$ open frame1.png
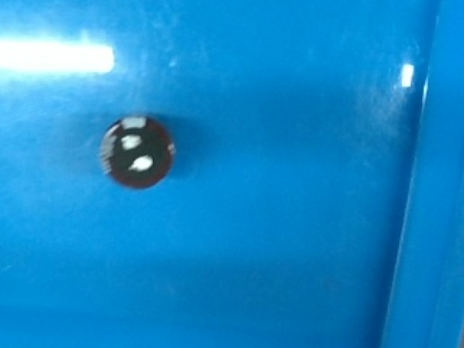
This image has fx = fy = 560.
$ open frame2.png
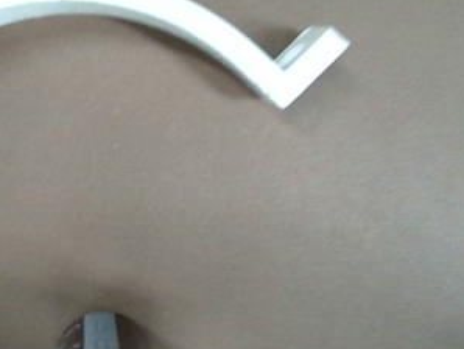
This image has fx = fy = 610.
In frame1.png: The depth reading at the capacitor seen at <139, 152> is 8.9 inches.
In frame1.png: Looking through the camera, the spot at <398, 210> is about 11.5 inches away.
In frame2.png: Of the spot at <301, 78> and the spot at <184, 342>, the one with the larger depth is the spot at <184, 342>.
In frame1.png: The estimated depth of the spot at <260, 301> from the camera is 11.5 inches.
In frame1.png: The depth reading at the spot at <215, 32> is 10.6 inches.
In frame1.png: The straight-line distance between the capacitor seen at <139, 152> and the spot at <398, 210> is 5.5 inches.
